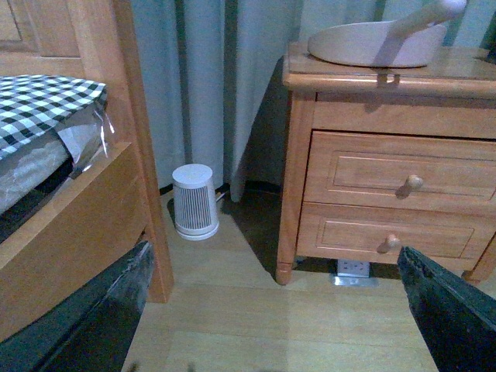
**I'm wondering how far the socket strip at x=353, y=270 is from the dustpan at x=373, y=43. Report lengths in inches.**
21

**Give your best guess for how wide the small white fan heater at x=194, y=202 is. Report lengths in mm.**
118

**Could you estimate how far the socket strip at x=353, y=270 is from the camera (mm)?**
783

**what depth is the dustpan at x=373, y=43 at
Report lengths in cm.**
49

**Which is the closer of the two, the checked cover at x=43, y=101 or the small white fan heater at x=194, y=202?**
checked cover

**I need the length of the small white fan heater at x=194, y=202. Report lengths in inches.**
9

